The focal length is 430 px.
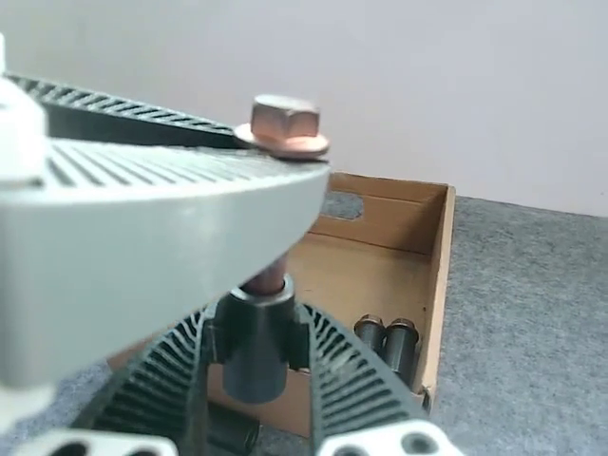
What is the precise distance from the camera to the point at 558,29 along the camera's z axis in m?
0.344

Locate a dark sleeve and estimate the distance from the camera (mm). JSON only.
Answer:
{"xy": [255, 360], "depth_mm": 113}

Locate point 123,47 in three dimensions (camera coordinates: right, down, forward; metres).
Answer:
(-0.216, -0.208, 0.496)

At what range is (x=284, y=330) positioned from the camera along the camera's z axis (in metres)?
0.113

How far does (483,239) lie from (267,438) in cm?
27.1

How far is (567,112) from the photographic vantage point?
375 mm

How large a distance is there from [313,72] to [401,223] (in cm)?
18.5

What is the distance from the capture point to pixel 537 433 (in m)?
0.237

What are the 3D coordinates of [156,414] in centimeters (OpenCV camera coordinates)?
(-2.9, 3.5, 8.1)

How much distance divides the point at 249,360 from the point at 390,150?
0.371 metres

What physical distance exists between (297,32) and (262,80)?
2.52 inches

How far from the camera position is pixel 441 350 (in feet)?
0.941

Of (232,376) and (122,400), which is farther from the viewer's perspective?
(232,376)

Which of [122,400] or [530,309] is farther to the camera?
[530,309]

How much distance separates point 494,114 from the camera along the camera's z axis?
397 mm

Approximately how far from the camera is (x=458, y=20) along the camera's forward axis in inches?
14.36

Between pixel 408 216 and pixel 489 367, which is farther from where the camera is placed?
pixel 408 216

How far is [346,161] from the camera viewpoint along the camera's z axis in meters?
0.475
